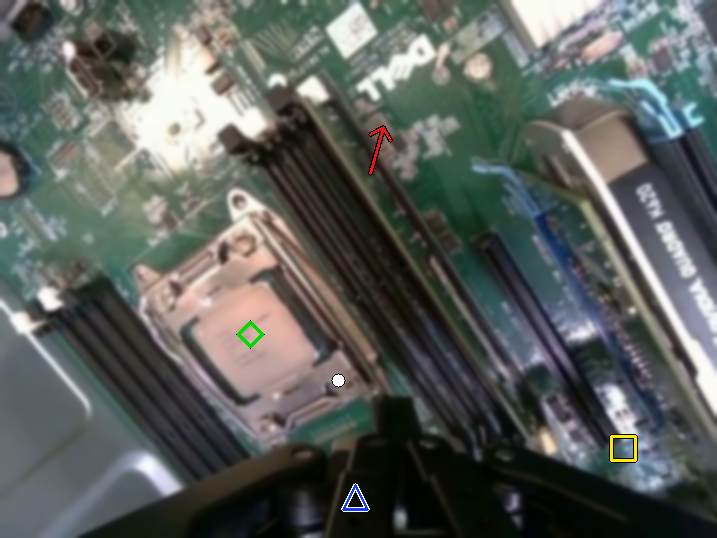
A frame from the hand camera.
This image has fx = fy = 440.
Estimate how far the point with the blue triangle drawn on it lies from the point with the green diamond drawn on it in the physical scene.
~10.2 cm
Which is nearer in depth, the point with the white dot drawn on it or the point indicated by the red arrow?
The point indicated by the red arrow
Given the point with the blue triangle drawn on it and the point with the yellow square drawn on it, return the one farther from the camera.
The point with the yellow square drawn on it
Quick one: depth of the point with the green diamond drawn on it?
~17.3 cm
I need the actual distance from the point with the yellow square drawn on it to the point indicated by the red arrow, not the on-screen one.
~15.1 cm
